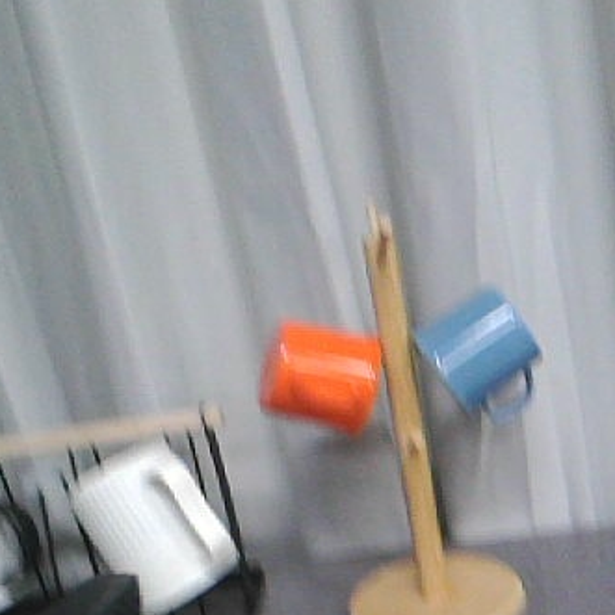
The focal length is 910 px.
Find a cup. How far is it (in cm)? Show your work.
Pixel: (140, 506)
Endpoints: (107, 457), (198, 593)
Apparent span = sqrt((198 - 107)^2 + (593 - 457)^2) = 164 px
Physical span ≈ 11.6 cm
Distance from the camera = focal length * physical span / apparent span = 910 * 11.6 / 164 = 64.4 cm
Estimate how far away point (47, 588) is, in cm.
75.8
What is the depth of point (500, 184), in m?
0.698
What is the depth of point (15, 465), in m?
0.707
